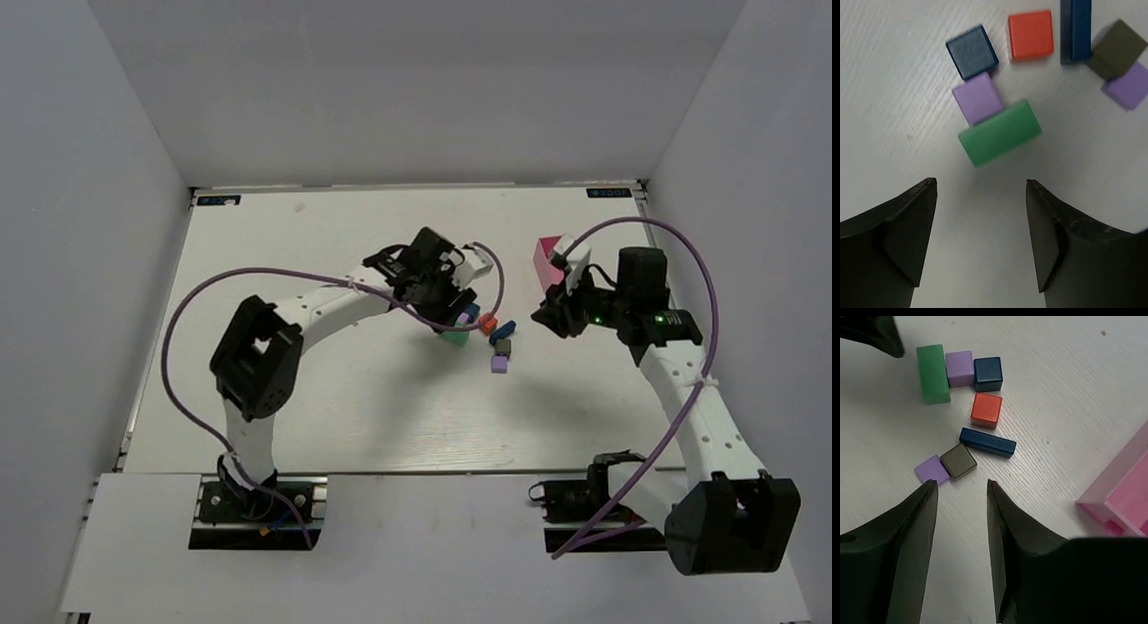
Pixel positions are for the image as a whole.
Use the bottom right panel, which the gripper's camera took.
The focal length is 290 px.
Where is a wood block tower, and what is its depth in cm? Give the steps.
Pixel: (988, 408)
Opposite edges: (982, 427), (989, 394)
Span in pixels = sqrt((989 - 982)^2 + (427 - 394)^2) = 34 px
True span ≈ 3.6 cm
Distance from the camera = focal length * true span / span in pixels = 290 * 3.6 / 34 = 30.7 cm
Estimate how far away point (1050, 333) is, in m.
0.356
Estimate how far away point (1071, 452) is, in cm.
33.3
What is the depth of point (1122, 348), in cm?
35.3
